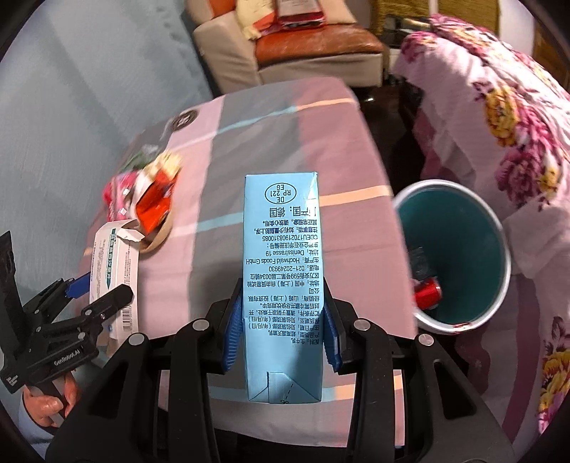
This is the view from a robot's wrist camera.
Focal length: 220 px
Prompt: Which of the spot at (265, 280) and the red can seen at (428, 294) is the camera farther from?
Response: The red can seen at (428, 294) is farther.

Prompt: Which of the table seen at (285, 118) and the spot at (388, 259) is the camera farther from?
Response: The table seen at (285, 118) is farther.

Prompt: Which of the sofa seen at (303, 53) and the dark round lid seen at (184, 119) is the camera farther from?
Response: The sofa is farther.

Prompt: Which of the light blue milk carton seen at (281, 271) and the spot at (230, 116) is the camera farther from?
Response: The spot at (230, 116) is farther.

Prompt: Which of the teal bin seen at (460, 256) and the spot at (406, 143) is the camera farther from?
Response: The spot at (406, 143) is farther.

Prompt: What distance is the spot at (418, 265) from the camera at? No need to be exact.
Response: Around 39 centimeters.

